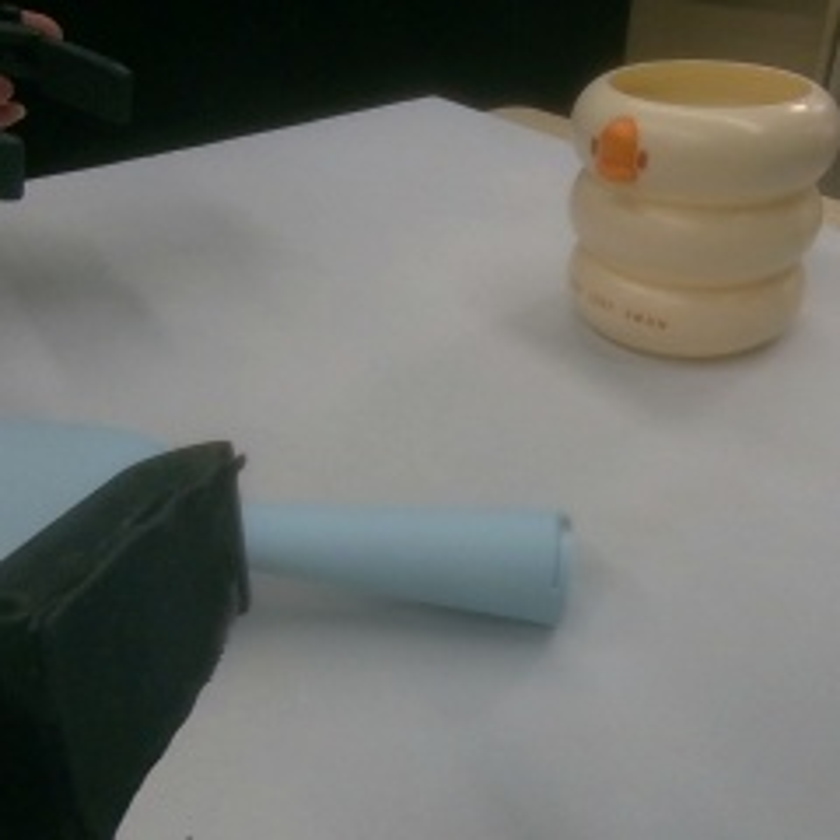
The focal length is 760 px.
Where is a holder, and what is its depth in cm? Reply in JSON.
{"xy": [701, 201], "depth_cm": 27.3}
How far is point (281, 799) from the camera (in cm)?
17.0
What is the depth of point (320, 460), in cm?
26.7
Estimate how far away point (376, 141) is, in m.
0.55
